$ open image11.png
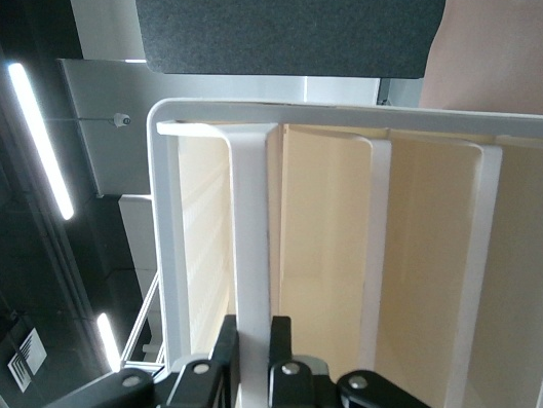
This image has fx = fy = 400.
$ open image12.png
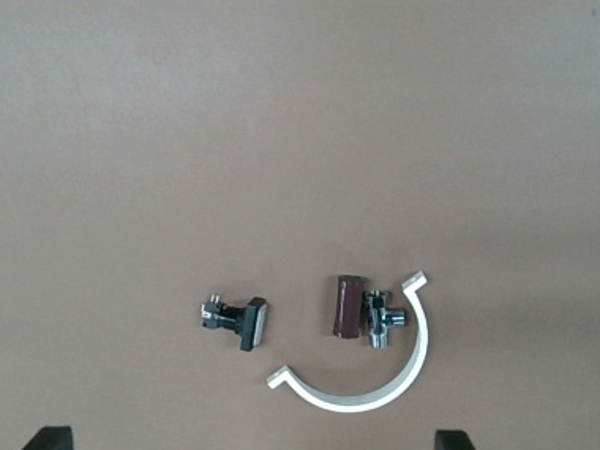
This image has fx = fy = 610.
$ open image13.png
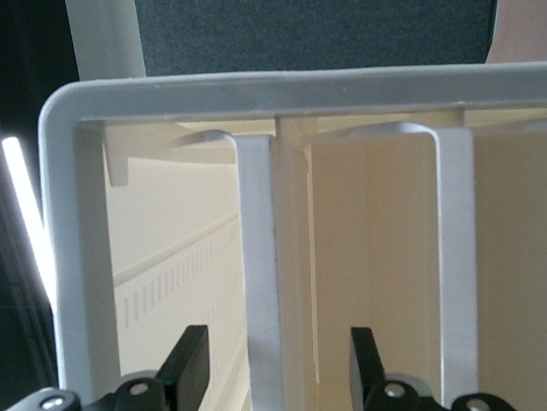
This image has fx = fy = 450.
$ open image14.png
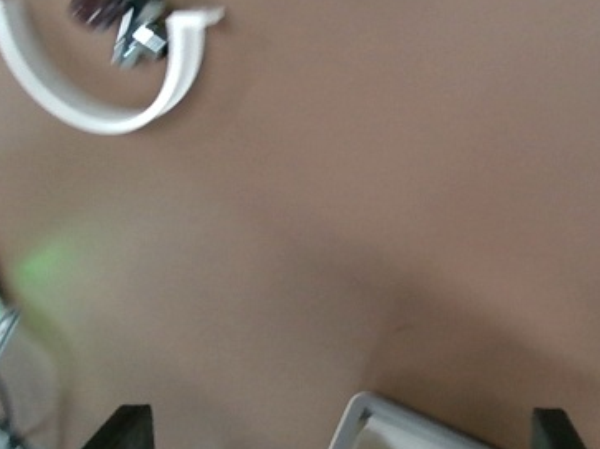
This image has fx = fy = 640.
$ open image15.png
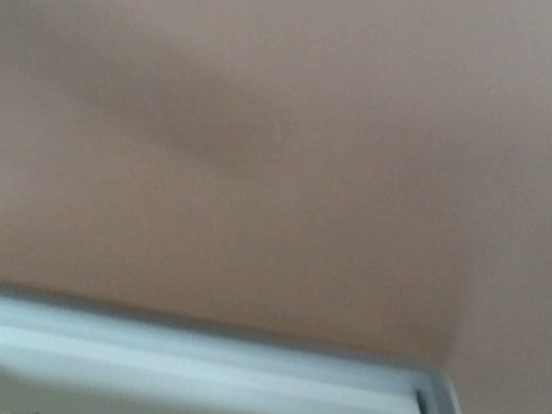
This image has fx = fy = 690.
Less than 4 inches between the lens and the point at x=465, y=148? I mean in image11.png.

no

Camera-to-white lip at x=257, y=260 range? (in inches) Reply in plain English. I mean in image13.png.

Roughly 5.9 inches.

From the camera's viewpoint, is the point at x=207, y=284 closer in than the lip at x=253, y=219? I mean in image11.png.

no

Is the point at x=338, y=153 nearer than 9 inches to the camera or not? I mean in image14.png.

no

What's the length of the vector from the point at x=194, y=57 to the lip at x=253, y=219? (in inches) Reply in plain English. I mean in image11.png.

Straight line: 109.9 inches.

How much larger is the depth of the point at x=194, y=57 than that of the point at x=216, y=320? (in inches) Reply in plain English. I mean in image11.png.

Roughly 94.3 inches.

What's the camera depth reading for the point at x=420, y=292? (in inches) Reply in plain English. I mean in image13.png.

The point at x=420, y=292 sits about 8.3 inches away.

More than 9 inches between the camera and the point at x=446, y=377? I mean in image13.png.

no

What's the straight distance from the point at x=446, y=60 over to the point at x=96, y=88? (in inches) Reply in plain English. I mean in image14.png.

Around 10.8 inches, point to point.

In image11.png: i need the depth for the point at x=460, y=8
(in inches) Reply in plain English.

Maybe 19.7 inches.

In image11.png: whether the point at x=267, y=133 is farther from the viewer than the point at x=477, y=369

no

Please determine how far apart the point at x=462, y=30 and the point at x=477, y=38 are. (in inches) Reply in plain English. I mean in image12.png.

It comes to 0.7 inches.

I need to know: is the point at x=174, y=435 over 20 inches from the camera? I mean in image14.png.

yes

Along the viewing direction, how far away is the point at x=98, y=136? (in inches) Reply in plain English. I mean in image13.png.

6.4 inches.

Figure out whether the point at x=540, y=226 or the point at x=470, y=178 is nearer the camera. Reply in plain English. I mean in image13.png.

That would be the point at x=470, y=178.

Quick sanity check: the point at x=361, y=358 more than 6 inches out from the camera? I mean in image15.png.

yes

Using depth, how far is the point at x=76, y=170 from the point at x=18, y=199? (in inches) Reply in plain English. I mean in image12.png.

Just about 2.8 inches.

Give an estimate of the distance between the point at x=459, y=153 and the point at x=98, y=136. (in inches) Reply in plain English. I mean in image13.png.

It comes to 4.9 inches.

